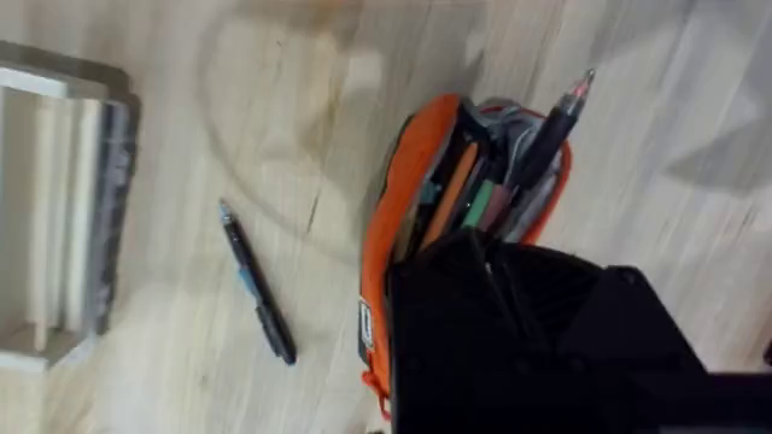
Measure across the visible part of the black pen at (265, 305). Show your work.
Physical size: about 14.3 cm
Opposite edges: (220, 200), (290, 364)
Size in the image = sqrt((290 - 220)^2 + (364 - 200)^2) = 178 px
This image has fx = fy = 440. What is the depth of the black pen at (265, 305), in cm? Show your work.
Depth = focal length * physical size / size in the image = 440 * 14.3 / 178 = 35.3 cm
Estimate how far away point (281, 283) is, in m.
0.35
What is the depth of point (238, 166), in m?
0.33
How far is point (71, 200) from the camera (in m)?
0.28
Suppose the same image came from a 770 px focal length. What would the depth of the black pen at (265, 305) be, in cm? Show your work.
Depth = focal length * physical size / size in the image = 770 * 14.3 / 178 = 61.9 cm
